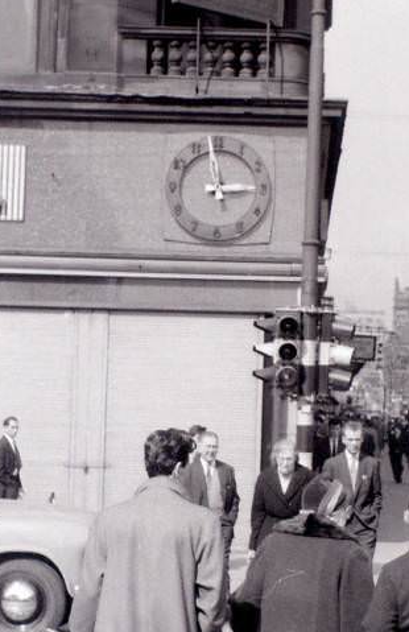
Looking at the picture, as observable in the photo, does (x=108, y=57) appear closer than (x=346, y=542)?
No

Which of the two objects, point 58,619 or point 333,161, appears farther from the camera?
point 333,161

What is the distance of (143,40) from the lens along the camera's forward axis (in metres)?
21.2

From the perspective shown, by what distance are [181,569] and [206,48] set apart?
1533cm

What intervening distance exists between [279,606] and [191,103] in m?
14.7

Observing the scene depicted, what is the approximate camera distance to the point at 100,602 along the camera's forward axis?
6.64 metres

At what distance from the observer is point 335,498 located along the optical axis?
7083mm

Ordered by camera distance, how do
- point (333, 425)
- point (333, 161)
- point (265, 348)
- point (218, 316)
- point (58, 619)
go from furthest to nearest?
point (333, 425)
point (333, 161)
point (218, 316)
point (265, 348)
point (58, 619)

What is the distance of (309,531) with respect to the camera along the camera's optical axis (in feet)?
23.0

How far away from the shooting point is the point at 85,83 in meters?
21.2

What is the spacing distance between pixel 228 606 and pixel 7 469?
507 inches

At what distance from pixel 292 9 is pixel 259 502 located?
11.9 metres

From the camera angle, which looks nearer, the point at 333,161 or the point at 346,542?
the point at 346,542

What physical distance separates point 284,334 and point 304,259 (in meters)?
0.87

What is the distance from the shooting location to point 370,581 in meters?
6.97

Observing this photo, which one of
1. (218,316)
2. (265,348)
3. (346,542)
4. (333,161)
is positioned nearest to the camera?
(346,542)

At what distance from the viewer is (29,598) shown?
289 inches

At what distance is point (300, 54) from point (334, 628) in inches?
609

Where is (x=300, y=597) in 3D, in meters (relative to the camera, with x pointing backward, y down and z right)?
(-6.90, 1.27, 0.43)

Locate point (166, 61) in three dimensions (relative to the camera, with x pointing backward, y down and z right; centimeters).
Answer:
(-2133, -352, -52)

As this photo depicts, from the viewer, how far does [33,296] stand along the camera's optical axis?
21097mm

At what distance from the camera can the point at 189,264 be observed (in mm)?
20994

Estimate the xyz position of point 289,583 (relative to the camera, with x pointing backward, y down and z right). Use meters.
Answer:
(-6.93, 1.21, 0.38)
